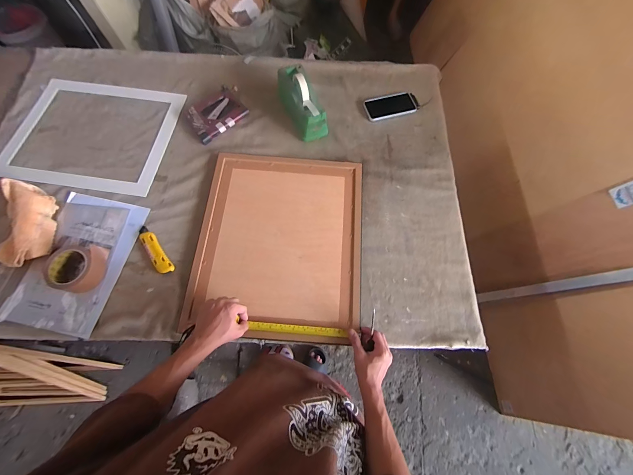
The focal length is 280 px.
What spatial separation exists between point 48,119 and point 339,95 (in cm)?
91.1

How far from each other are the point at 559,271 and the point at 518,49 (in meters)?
1.096

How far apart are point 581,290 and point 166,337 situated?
1404 mm

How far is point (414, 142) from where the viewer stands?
847 mm

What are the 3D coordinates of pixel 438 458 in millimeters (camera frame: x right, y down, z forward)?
(525, 946, 1195)

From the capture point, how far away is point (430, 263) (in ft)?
2.321

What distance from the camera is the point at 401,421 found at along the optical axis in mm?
1261

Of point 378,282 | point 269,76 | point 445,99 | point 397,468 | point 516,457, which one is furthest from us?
point 445,99

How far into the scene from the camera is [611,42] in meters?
1.050

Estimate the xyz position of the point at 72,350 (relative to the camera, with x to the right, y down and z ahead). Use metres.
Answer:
(-1.180, 0.548, 1.351)

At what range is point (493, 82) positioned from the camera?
1.459 m

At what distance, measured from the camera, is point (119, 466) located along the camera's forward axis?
0.854 ft

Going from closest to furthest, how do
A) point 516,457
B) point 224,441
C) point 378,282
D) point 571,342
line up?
1. point 224,441
2. point 378,282
3. point 571,342
4. point 516,457

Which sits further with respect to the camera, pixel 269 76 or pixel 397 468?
pixel 269 76

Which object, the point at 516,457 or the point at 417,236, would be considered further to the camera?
the point at 516,457

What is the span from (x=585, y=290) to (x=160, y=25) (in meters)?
2.184

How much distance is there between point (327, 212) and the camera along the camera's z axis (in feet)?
2.427

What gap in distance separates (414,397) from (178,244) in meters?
1.227

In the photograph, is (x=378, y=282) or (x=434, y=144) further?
(x=434, y=144)

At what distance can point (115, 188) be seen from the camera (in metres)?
0.761

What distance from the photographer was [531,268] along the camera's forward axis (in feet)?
3.908

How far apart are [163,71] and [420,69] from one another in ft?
2.835

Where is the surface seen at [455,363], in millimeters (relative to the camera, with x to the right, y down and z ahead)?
(674, 613, 1353)
